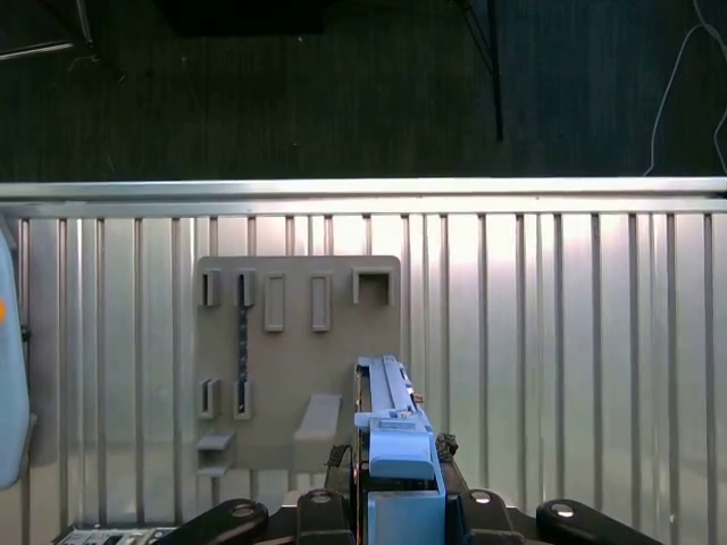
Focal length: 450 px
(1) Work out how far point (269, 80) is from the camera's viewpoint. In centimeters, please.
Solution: around 128.7 centimeters
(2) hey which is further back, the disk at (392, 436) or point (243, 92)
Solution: point (243, 92)
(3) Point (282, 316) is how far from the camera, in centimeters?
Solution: around 44.8 centimeters
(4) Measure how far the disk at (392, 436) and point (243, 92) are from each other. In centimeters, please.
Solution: around 133.9 centimeters
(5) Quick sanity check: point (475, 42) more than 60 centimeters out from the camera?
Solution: yes
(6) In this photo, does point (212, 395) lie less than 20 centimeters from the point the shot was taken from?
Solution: no
